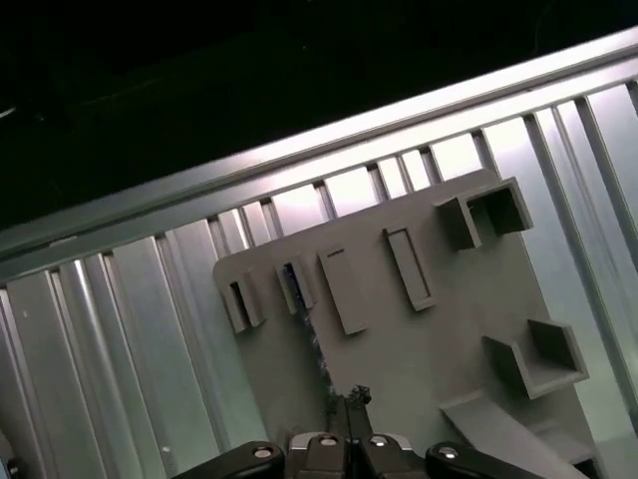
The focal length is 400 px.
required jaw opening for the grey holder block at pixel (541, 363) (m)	0.051
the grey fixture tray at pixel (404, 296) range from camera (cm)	26.9
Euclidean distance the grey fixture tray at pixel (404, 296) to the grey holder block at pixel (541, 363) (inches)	3.8
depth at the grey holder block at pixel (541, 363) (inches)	10.0
